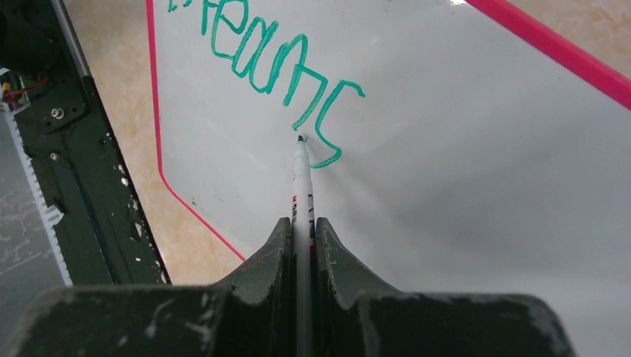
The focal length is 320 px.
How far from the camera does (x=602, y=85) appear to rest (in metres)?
0.10

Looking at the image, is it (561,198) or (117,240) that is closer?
(561,198)

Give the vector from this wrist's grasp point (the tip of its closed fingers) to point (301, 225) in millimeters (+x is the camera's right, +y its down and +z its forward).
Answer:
(-2, -3, -25)

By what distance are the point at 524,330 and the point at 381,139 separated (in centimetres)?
12.7

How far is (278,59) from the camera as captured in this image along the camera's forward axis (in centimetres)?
16.7

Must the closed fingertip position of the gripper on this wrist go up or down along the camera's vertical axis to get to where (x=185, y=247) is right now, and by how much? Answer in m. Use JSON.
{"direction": "down", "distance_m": 0.058}

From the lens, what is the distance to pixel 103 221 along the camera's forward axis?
1.282 ft

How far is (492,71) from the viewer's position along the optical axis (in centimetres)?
11.0

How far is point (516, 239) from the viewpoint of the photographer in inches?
5.63

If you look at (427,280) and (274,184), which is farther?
(274,184)

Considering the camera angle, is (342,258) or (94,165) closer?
(342,258)

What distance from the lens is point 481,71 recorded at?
0.366ft

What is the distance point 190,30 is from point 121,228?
0.954ft

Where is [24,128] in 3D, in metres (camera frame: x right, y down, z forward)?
(-0.376, -0.068, 0.409)

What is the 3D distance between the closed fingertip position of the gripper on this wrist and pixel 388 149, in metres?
0.05

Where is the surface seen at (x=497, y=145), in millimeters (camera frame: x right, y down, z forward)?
(71, -14, 125)

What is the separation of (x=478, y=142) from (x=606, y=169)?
4.2 cm

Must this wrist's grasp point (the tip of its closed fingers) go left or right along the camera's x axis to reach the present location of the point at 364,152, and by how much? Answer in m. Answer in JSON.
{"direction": "right", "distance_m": 0.029}

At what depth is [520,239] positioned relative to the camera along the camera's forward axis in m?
0.14

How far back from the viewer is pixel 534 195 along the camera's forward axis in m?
0.13

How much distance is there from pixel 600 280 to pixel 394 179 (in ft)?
0.31

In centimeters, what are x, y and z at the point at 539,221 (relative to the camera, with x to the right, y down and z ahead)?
(9.3, 1.7, 13.3)

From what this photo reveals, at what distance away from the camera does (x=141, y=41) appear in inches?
15.41

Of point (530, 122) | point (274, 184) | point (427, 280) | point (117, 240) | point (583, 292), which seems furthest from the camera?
point (117, 240)

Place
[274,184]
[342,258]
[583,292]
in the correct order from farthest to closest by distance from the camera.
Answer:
1. [274,184]
2. [583,292]
3. [342,258]

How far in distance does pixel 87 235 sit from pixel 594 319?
476 millimetres

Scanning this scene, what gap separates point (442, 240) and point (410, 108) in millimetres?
75
